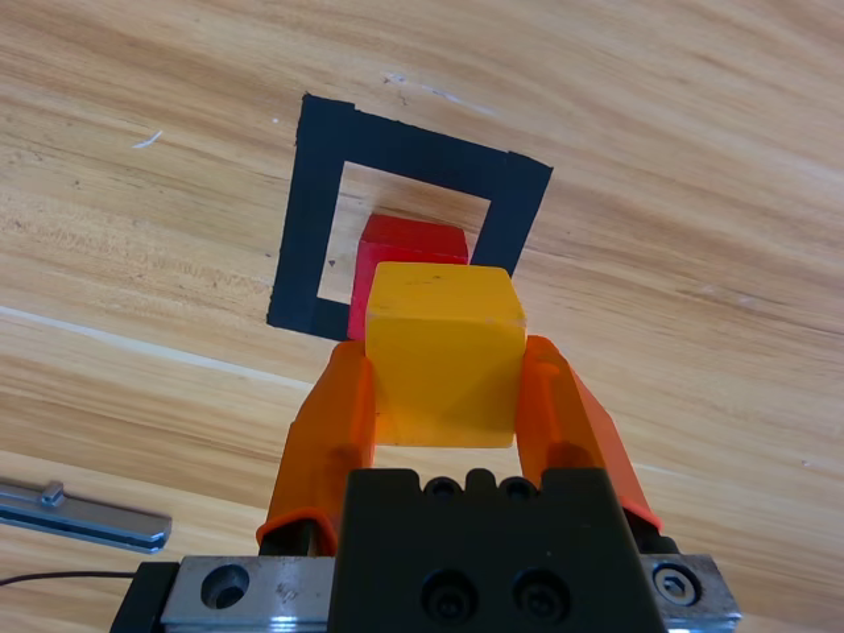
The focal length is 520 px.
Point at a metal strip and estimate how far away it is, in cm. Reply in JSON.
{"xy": [79, 516], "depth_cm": 28.7}
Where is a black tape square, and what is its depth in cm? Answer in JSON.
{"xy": [313, 218], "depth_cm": 22.1}
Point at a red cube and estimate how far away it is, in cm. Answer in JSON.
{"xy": [410, 243], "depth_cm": 19.0}
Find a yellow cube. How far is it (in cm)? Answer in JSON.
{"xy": [442, 351], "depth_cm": 13.3}
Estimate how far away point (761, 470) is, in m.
0.275
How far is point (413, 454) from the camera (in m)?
0.273
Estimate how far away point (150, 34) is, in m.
0.192
